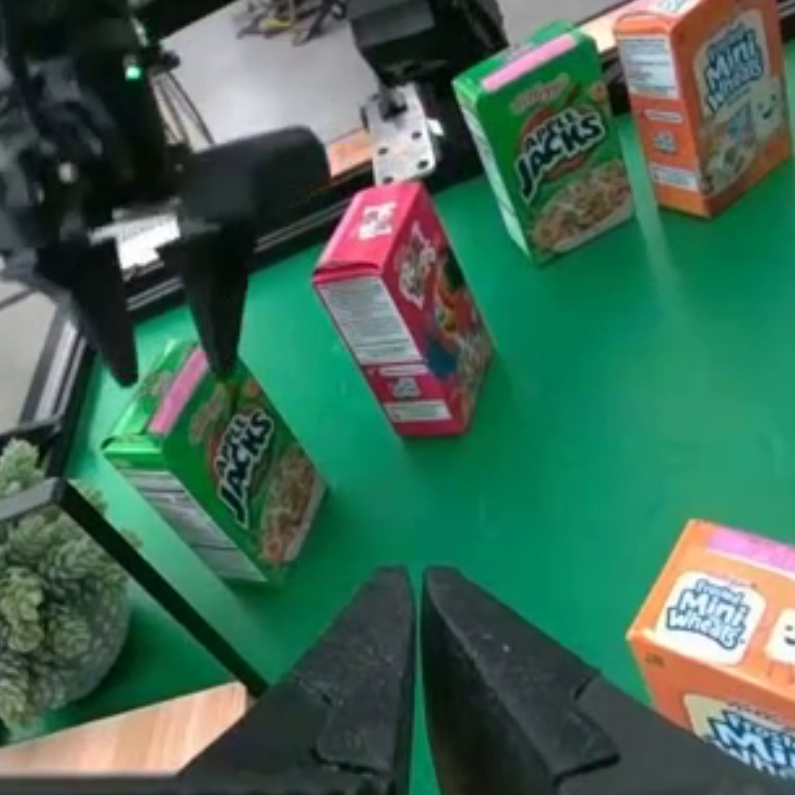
To get to the red cereal box at x=392, y=288 in this view, which way must the orange cereal box at x=699, y=37 slide, left or right?
left
Using the orange cereal box at x=699, y=37 as the anchor, which vertical direction in the image is the red cereal box at x=392, y=288? Answer up or down.
down
